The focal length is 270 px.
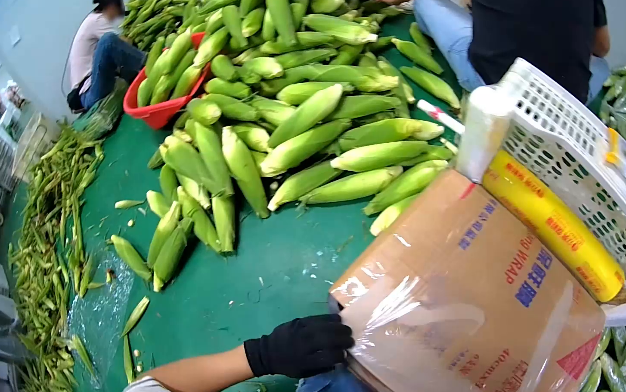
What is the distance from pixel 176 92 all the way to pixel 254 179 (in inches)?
17.84

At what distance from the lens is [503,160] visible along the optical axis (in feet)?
1.309

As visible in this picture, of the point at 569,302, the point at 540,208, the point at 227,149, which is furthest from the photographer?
the point at 227,149

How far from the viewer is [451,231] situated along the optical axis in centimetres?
36.1

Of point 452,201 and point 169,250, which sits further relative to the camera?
point 169,250

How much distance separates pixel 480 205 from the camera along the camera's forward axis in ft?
1.222

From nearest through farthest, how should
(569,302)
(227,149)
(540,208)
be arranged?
(569,302) < (540,208) < (227,149)

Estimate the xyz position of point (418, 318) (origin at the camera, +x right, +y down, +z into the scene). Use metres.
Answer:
(0.143, 0.172, 0.322)

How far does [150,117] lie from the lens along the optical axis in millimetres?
787

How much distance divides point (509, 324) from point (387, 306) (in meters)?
0.199

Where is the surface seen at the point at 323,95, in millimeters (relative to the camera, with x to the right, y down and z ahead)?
(22, -252, 639)

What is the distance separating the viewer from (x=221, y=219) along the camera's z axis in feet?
2.343

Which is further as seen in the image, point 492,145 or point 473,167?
point 473,167

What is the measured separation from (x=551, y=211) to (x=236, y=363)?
1.926ft

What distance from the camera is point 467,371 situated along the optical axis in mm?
270

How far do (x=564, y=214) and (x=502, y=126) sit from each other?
0.260m

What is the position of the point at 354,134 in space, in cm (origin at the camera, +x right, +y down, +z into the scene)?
(10.8, -16.4, 69.2)

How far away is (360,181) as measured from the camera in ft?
2.237

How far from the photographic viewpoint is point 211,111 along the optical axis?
0.633 meters

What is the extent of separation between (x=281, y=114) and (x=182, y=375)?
0.650 metres

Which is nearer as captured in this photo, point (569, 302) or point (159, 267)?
point (569, 302)

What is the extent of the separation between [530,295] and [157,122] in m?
1.150

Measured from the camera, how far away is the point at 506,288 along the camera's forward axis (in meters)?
0.304
